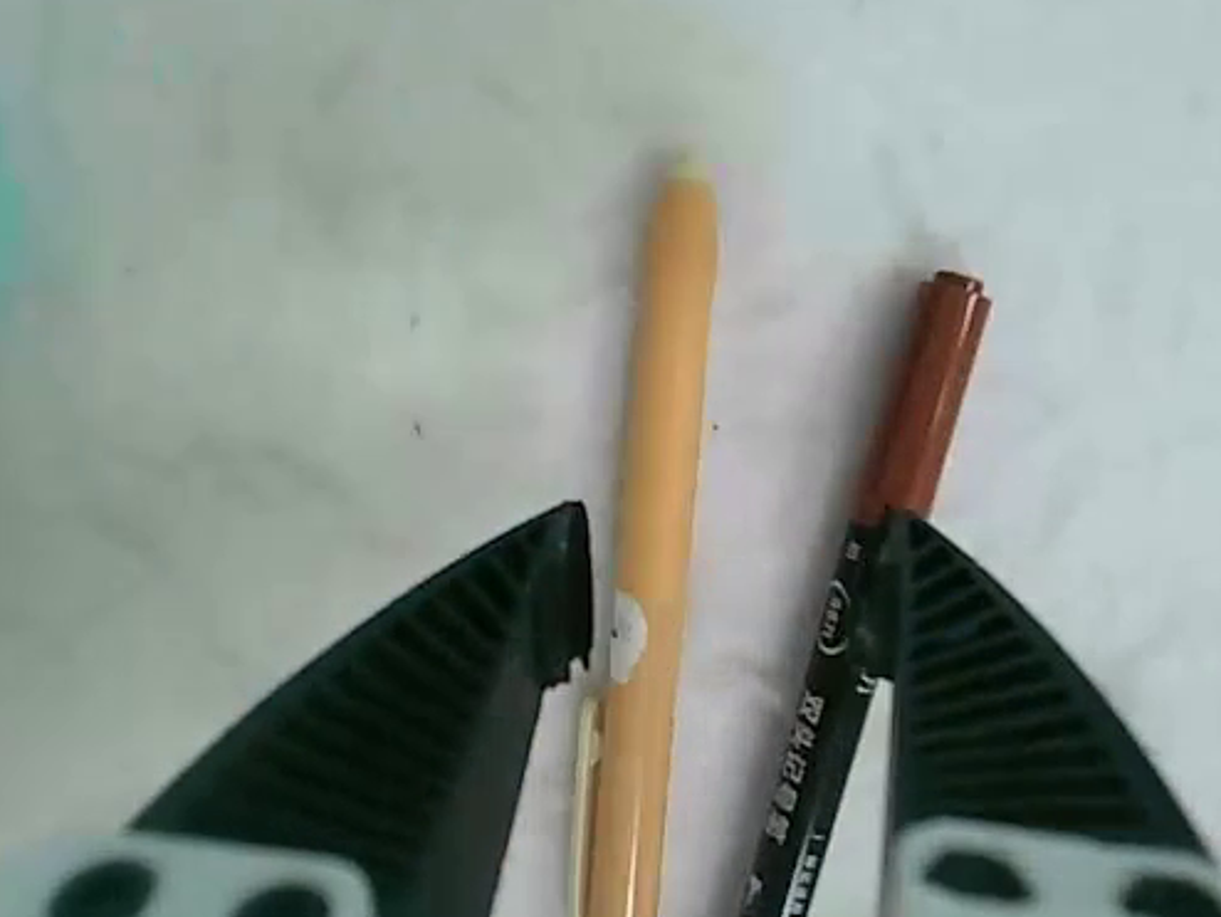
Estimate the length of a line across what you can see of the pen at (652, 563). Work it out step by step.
Physical size ≈ 1.1 cm
Opposite edges: (617, 560), (686, 567)
Size in pixels = √((686 − 617)² + (567 − 560)²) = 69 px
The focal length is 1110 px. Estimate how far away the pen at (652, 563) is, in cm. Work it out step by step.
Depth = focal length × physical size ÷ size in pixels = 1110 × 1.1 ÷ 69 = 17.7 cm
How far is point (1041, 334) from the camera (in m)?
0.176
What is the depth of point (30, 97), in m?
0.163
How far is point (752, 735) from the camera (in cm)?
17.6
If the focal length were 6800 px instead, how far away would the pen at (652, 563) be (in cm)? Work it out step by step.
Depth = focal length × physical size ÷ size in pixels = 6800 × 1.1 ÷ 69 = 108.4 cm
